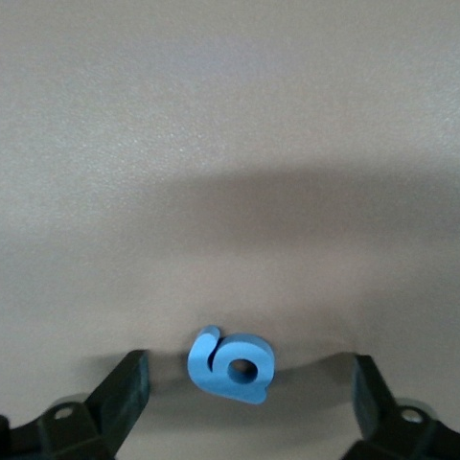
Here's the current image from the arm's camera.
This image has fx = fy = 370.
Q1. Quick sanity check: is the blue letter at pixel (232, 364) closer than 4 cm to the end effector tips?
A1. Yes

